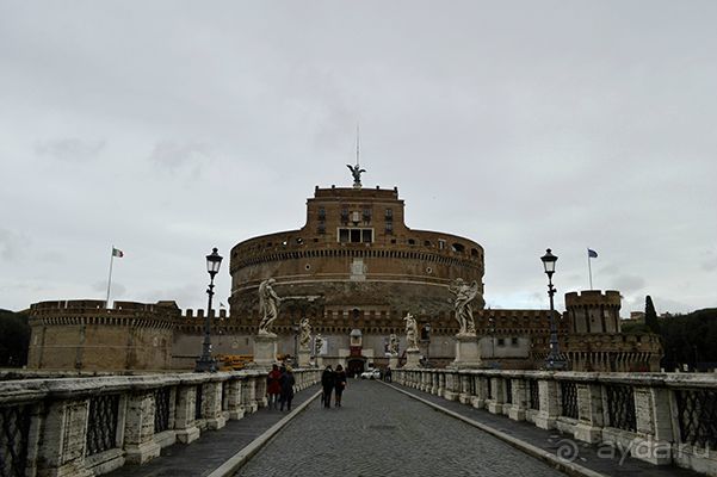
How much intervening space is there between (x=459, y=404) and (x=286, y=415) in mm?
5832

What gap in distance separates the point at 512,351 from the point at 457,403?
49.3 m

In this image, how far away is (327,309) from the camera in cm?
7094

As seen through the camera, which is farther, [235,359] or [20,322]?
[20,322]

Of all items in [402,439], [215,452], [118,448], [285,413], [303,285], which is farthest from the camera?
[303,285]

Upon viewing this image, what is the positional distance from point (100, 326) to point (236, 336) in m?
13.6

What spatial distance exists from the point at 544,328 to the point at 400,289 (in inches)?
726

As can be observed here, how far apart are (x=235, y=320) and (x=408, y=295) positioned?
883 inches

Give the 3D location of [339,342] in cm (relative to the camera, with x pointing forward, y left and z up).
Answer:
(6334, 204, -1117)

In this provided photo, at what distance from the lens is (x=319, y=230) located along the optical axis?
3054 inches

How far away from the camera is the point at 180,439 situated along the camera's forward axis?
8.51 m

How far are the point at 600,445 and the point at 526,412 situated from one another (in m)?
3.82

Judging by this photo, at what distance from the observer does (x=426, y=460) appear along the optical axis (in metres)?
7.93

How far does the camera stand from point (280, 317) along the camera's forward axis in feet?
213

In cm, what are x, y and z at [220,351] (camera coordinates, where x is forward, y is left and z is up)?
(6369, 1489, -1213)

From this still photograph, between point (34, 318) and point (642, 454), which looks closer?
point (642, 454)

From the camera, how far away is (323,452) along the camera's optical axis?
8.71 m

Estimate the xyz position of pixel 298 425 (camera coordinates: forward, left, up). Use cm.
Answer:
(1255, 126, -396)

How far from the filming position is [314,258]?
76188mm

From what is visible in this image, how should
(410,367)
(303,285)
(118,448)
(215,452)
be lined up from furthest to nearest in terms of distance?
1. (303,285)
2. (410,367)
3. (215,452)
4. (118,448)

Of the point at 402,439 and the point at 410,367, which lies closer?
the point at 402,439

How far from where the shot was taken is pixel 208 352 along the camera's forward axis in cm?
1459

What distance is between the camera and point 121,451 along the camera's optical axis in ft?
21.4
